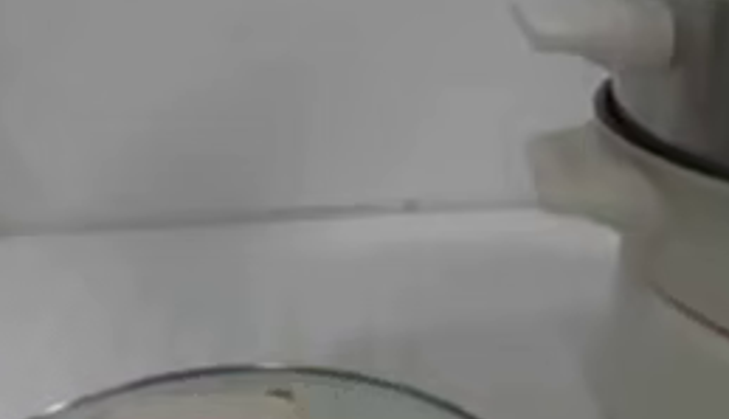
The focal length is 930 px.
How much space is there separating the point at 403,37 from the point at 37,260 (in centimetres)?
30.7

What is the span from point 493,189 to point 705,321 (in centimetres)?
37.5

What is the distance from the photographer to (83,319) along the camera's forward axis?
1.849 ft

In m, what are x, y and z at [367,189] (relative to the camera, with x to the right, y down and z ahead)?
(0.000, -0.014, 0.703)

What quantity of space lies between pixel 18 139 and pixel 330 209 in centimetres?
24.1

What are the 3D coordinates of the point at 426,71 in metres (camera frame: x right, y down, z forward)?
(0.042, -0.097, 0.675)

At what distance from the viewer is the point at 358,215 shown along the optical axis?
702mm

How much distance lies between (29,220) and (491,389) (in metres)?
0.406

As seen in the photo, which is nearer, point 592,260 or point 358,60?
point 592,260

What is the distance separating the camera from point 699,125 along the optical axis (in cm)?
31.9

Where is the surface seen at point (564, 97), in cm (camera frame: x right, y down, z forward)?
(14.1, -7.9, 68.5)

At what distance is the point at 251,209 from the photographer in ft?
2.312

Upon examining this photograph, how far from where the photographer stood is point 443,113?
686 mm

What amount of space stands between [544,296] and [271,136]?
0.239 m

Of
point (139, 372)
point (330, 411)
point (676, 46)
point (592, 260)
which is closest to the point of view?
point (676, 46)

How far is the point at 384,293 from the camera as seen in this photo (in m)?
0.576

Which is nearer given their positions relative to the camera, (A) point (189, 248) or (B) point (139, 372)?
(B) point (139, 372)

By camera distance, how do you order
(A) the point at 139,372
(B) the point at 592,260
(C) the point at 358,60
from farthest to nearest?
(C) the point at 358,60, (B) the point at 592,260, (A) the point at 139,372

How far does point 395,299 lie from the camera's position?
57.1 centimetres

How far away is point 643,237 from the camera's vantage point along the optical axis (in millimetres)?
354

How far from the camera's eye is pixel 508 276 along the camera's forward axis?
594mm

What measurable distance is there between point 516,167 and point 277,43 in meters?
0.198

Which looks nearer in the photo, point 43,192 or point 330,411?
point 330,411
